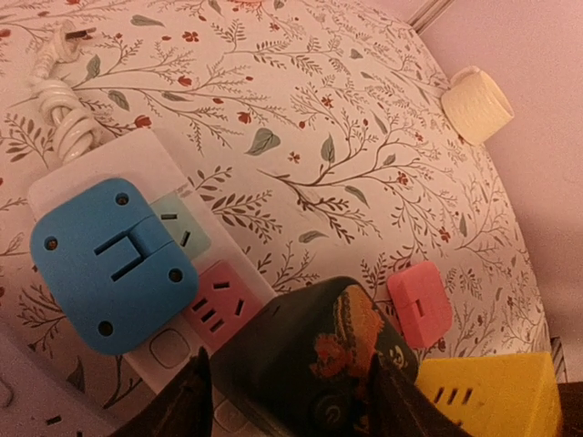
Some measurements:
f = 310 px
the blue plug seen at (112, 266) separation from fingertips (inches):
3.0
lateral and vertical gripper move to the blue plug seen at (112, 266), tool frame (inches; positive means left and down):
2.7, -0.9
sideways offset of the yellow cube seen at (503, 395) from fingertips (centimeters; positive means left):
-7.2
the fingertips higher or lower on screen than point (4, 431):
higher
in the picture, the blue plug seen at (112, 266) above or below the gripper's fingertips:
above
